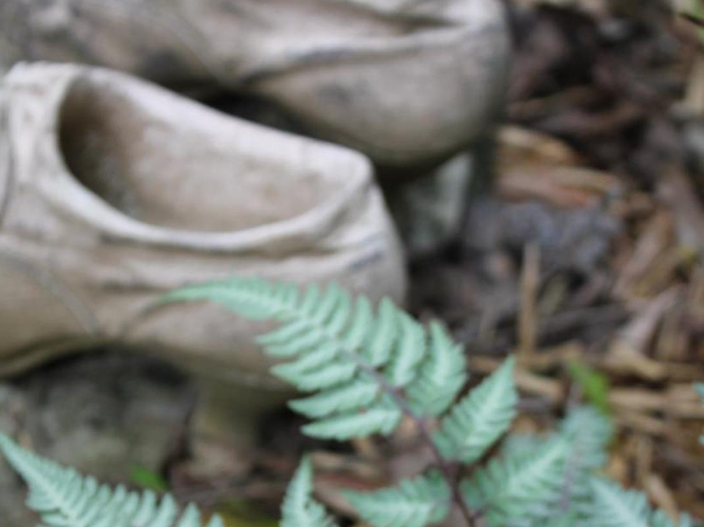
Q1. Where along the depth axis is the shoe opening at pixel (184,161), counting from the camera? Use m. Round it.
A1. 0.67

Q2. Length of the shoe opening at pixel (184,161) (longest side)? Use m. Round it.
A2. 0.11

